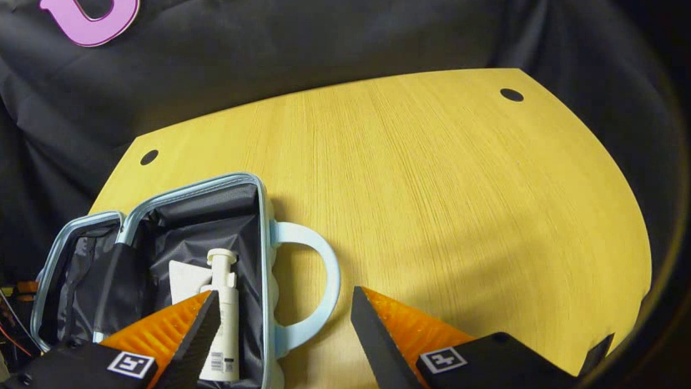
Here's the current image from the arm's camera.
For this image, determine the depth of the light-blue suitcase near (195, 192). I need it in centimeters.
About 32.9 cm.
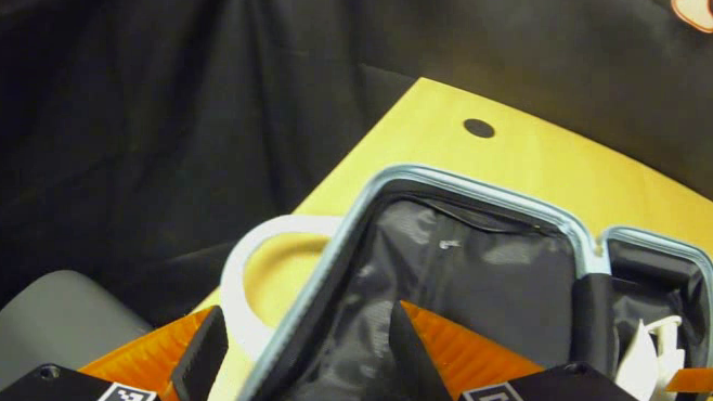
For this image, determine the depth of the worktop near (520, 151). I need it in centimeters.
About 50.7 cm.
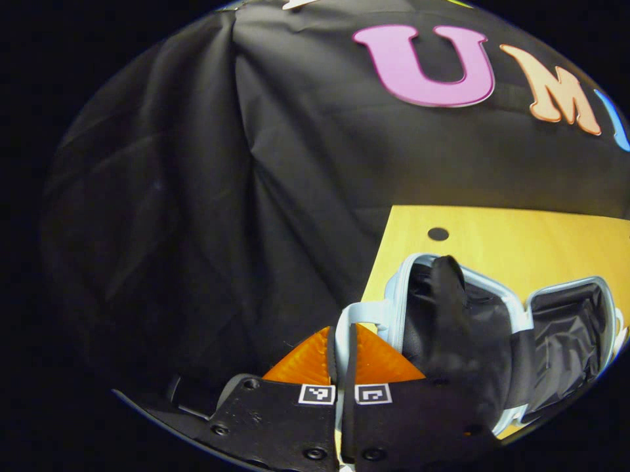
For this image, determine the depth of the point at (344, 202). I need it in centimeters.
About 53.7 cm.
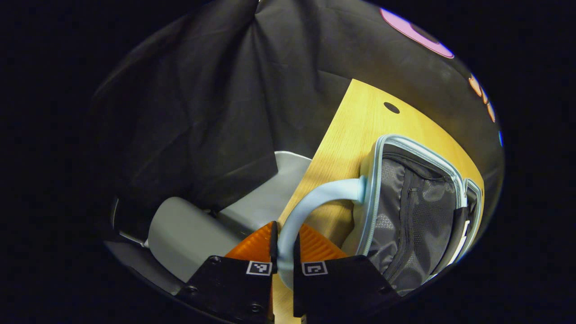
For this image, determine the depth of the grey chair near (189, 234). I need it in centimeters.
About 31.7 cm.
